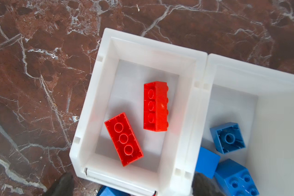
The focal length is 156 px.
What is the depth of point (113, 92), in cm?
25.0
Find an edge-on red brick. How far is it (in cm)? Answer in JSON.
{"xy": [155, 106], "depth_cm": 21.4}
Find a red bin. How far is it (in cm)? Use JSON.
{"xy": [90, 119], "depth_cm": 17.7}
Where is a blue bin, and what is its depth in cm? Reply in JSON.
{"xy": [286, 143], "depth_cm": 17.5}
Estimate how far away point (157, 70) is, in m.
0.248
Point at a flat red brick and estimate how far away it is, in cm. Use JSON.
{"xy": [123, 139], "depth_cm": 22.1}
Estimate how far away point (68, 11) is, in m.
0.272
